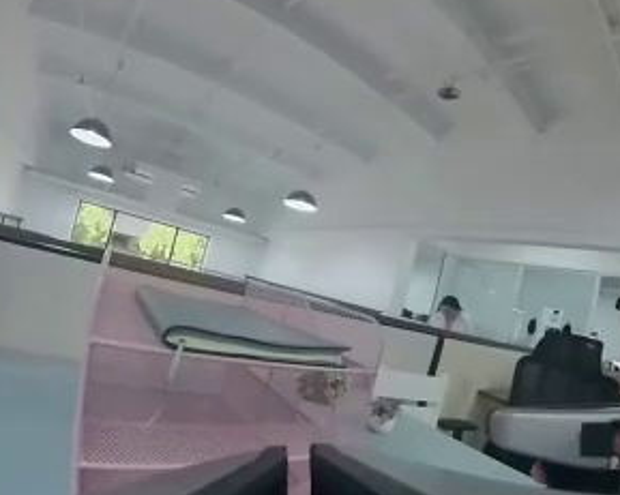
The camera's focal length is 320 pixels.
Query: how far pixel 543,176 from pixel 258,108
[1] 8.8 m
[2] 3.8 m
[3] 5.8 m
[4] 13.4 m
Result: 2
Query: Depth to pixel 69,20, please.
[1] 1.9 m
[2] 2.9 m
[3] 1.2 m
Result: 2
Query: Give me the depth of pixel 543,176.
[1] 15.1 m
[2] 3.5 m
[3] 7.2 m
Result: 2
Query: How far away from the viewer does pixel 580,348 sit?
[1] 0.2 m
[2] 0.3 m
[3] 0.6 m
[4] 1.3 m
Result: 4
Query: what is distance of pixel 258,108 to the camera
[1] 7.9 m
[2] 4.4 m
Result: 2
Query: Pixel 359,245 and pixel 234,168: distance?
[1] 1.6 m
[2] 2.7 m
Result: 2
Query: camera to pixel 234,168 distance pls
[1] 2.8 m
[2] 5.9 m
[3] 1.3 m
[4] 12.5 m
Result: 2
